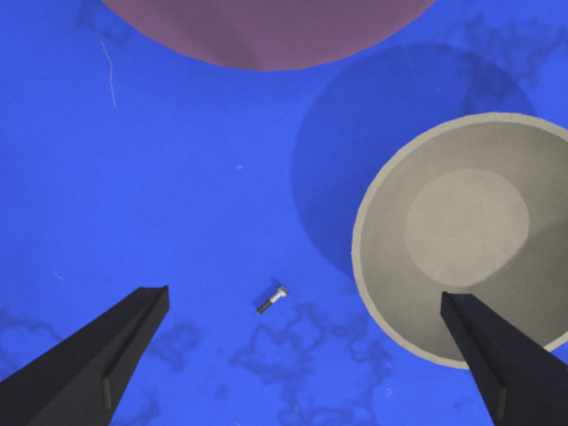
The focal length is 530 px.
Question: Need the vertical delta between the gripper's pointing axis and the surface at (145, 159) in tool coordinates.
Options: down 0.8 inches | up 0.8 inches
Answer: up 0.8 inches

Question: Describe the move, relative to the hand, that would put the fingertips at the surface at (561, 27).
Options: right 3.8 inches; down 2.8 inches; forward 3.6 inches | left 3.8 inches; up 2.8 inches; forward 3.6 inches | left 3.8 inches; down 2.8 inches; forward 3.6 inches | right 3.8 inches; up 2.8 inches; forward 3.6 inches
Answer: right 3.8 inches; up 2.8 inches; forward 3.6 inches

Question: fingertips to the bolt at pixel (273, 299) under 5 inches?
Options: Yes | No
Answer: Yes

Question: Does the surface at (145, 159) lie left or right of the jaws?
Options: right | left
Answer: left

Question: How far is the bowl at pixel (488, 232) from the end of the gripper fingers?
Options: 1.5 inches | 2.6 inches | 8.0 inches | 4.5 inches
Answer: 4.5 inches

